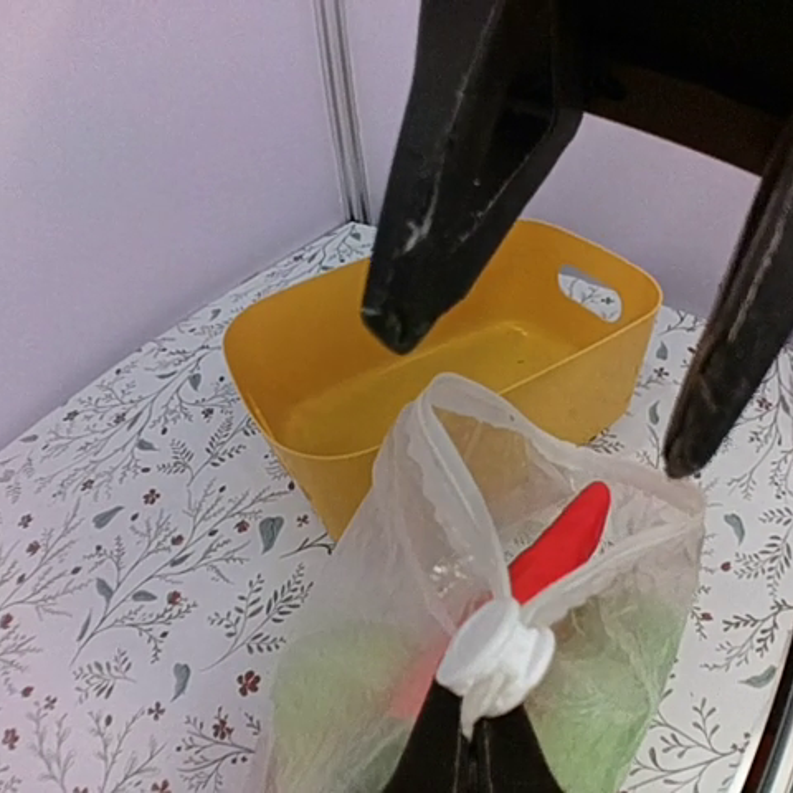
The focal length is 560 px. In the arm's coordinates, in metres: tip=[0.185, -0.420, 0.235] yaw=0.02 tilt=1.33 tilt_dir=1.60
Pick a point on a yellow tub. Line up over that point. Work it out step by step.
Yellow tub: at (319, 384)
Where the gripper would land: below the picture
Gap right in the picture ~ -0.140 m
Gap up in the picture ~ 0.340 m
Picture right, in the arm's axes = (cos(yaw), sin(yaw)) = (cos(0.02), sin(0.02)) = (1.000, 0.020)
Picture up, in the arm's axes = (-sin(yaw), cos(yaw)) = (-0.020, 1.000)
Move = gap right * picture right + gap up * picture up = -0.140 * (1.000, 0.020) + 0.340 * (-0.020, 1.000) = (-0.147, 0.337) m
Target = tip + move = (0.185, -0.420) + (-0.147, 0.337) = (0.038, -0.083) m
Distance to move = sqrt((-0.147)**2 + 0.337**2) = 0.368 m
Lined up before the move (within 0.02 m)? 0.368 >= 0.02, so no
